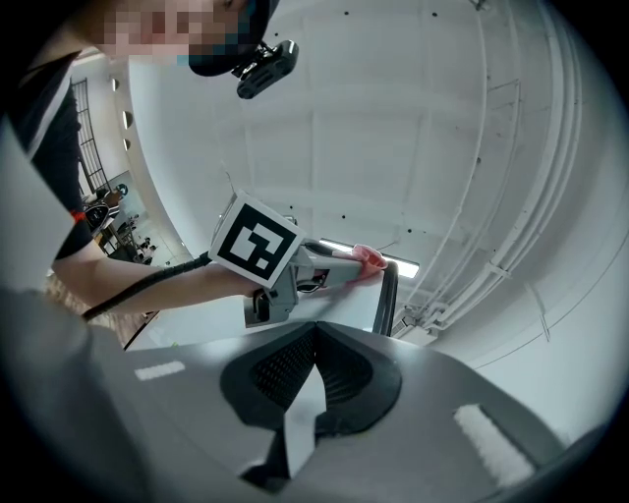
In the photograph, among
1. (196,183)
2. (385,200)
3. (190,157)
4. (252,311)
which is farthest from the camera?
(196,183)

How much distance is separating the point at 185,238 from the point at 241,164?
2.237 m

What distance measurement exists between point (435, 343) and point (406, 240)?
2.108 meters

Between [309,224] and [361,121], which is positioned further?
[309,224]

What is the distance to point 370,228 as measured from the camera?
2.354 metres

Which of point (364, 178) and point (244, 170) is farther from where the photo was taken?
point (244, 170)

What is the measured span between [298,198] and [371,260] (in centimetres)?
260.6

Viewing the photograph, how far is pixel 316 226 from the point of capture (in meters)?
2.800

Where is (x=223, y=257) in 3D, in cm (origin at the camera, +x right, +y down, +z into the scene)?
(-8.1, 0.7, 11.7)

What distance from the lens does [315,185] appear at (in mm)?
2341

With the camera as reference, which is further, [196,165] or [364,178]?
[196,165]

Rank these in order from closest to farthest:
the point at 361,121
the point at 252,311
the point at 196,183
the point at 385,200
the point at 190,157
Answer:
the point at 252,311, the point at 361,121, the point at 385,200, the point at 190,157, the point at 196,183

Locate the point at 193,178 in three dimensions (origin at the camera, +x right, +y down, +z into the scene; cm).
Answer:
(-285.1, -164.6, 266.1)

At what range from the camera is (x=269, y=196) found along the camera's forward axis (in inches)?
112.23

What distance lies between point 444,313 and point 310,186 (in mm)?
2826

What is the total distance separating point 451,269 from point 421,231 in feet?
2.319

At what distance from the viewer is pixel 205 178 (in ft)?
9.487

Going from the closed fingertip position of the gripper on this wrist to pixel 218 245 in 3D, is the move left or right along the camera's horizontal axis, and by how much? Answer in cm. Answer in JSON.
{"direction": "left", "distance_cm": 7.6}

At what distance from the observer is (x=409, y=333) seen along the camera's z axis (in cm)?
223.7

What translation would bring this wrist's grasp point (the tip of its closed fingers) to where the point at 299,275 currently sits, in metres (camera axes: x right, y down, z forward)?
(-0.013, -0.023, 0.061)

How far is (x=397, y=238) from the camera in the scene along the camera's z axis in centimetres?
221.7

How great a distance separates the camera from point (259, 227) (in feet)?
0.391

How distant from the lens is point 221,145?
2.638 m

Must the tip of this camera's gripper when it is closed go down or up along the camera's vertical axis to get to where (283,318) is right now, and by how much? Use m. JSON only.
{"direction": "down", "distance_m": 0.043}

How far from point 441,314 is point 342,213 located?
217.2cm

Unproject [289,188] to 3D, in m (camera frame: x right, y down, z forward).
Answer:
(-0.496, -1.129, 2.598)

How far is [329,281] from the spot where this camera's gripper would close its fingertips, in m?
0.090
